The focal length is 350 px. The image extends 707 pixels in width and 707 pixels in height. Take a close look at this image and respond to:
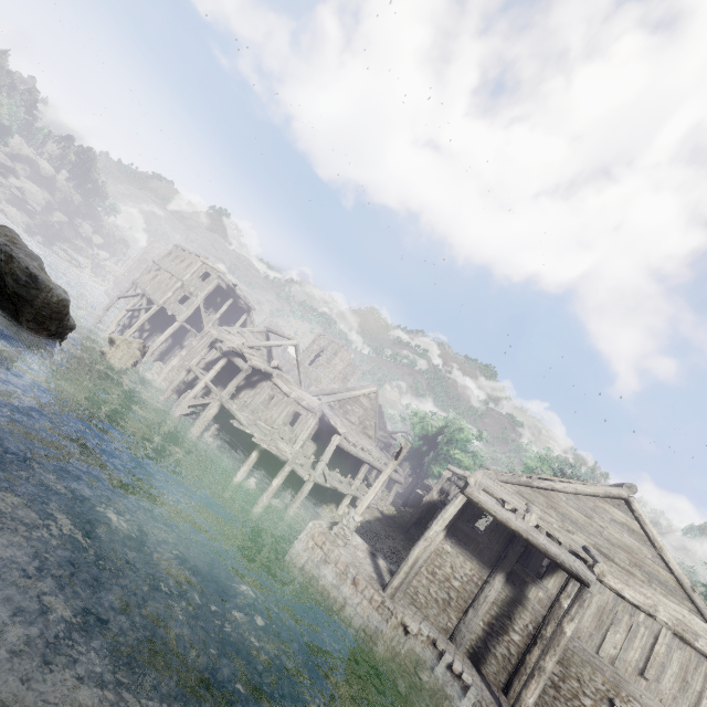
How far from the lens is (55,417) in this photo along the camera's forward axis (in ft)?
37.8

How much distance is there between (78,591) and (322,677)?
6.10m

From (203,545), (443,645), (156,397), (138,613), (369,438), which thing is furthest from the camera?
(369,438)

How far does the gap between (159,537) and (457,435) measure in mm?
32428

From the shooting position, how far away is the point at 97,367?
1994 cm

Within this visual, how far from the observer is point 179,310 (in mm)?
31859

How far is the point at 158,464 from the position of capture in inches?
538

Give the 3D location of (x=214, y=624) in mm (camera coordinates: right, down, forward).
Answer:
(-3108, 6081, 7926)

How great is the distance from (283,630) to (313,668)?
1203mm

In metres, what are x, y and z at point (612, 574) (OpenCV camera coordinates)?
(9.35, 7.99, 12.76)

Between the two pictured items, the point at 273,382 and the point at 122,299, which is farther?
the point at 122,299

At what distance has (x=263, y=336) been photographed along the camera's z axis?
1316 inches

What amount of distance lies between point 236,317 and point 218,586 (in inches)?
1241

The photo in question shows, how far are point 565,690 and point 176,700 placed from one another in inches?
511

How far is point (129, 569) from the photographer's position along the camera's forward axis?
7.59 m

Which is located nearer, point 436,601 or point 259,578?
point 259,578

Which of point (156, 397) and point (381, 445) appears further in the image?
point (381, 445)

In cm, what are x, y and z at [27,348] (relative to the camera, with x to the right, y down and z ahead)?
(-1387, -21, 1502)

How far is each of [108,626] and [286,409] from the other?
50.9ft

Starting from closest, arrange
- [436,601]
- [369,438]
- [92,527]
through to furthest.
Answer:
[92,527]
[436,601]
[369,438]

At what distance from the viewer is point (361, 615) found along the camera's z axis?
39.0ft

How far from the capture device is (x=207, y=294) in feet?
107

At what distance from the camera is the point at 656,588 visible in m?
12.3
